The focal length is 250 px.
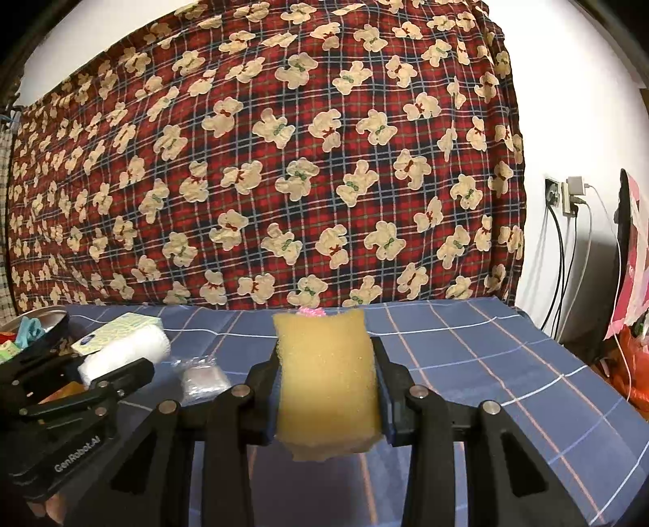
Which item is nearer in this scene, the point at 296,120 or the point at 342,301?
the point at 296,120

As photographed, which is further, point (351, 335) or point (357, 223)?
point (357, 223)

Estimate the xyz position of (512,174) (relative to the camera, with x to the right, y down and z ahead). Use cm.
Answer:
(38.2, -21.6, 37.7)

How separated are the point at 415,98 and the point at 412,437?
517mm

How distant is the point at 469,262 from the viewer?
0.464 meters

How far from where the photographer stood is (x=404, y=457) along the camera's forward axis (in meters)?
0.160

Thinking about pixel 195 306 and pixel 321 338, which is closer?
pixel 321 338

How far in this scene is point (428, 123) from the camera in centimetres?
37.3

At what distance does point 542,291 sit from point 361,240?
1.761 feet

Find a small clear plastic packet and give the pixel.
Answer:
(201, 375)

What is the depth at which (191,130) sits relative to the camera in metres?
0.341

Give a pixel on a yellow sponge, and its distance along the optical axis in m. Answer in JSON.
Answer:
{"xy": [329, 385], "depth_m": 0.088}

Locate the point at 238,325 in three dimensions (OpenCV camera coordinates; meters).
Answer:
(-0.152, 0.078, 0.401)

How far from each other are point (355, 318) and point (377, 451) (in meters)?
0.141

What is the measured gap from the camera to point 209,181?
382 millimetres

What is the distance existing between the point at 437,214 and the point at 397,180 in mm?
100

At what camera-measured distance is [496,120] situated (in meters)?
0.354

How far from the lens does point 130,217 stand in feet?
1.238

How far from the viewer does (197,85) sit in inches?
12.60
